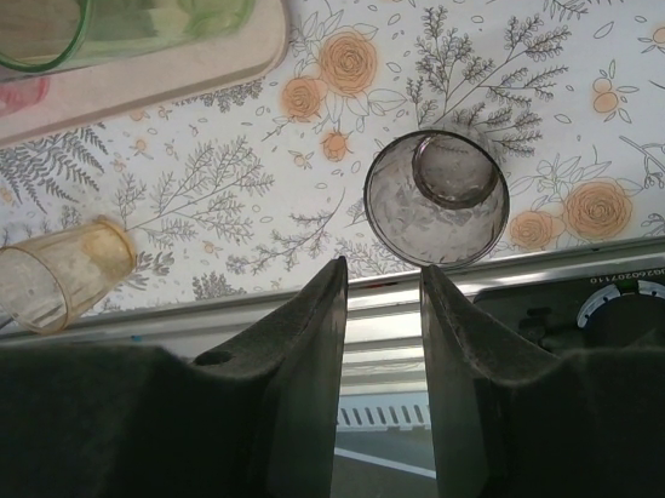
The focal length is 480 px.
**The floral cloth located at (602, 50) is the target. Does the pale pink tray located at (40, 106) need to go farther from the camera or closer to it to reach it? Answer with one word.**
closer

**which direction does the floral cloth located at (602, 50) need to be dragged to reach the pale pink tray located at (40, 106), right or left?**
left

